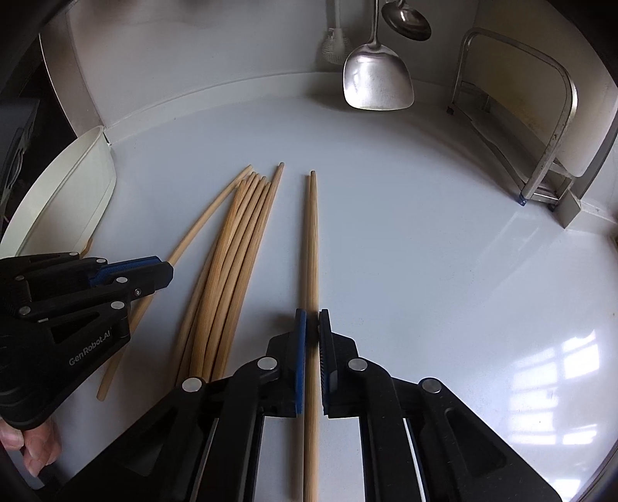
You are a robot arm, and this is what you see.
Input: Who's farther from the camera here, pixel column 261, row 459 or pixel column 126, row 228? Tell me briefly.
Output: Probably pixel column 126, row 228.
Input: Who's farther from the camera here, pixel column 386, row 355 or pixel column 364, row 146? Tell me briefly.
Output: Probably pixel column 364, row 146.
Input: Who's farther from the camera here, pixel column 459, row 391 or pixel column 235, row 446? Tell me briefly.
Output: Probably pixel column 459, row 391.
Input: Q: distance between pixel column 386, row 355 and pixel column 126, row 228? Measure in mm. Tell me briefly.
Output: About 246 millimeters, straight-line.
